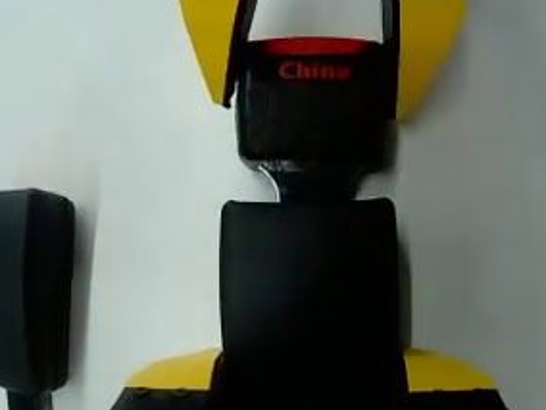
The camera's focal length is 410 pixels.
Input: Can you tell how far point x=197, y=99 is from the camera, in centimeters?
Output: ~15.3 cm
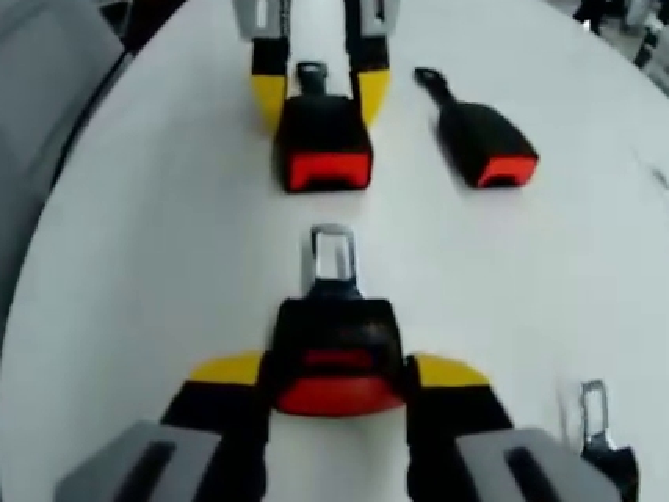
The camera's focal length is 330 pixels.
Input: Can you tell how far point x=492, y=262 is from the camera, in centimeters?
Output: ~16.9 cm
